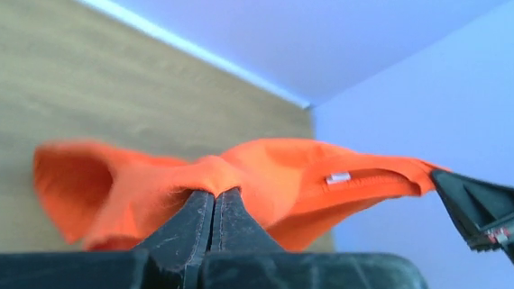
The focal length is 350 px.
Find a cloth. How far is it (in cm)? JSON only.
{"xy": [212, 175], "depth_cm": 13.6}
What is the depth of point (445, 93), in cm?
82.0
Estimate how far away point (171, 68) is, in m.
0.74
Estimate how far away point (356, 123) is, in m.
0.98
